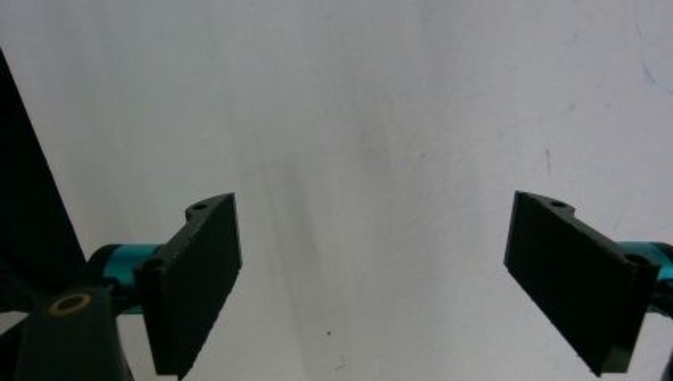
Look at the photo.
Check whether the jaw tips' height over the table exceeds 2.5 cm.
yes
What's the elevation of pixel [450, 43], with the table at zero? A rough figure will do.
roughly 0 cm
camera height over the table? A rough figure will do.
roughly 17 cm
